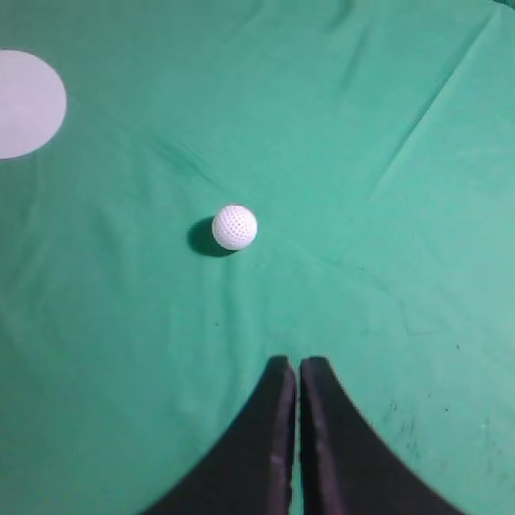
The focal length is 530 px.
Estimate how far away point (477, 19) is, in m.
0.590
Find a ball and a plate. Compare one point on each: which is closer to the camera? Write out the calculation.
Ball: at (235, 227), depth ≈ 45.8 cm
Plate: at (5, 103), depth ≈ 54.1 cm
Comparison: 45.8 < 54.1
Closer to the camera: ball
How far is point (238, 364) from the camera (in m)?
0.453
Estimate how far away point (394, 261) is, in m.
0.488
